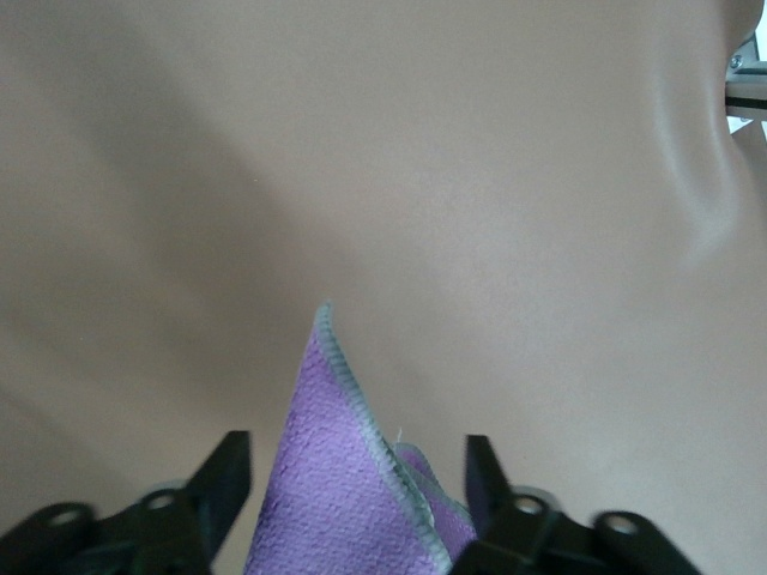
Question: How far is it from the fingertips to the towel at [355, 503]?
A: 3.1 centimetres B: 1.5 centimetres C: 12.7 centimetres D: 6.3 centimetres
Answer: A

